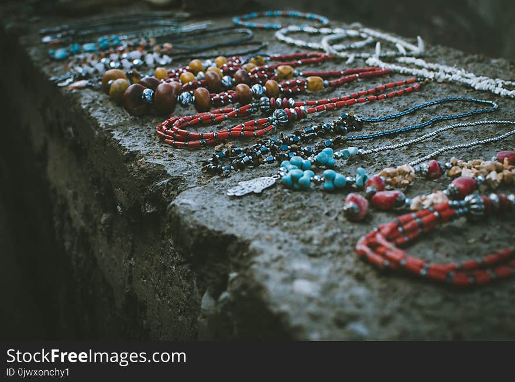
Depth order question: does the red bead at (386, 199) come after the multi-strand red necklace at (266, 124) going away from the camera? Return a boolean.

false

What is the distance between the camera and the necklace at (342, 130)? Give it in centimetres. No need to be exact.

59

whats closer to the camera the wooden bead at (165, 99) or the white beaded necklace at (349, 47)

wooden bead

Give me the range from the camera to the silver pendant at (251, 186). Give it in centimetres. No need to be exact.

52

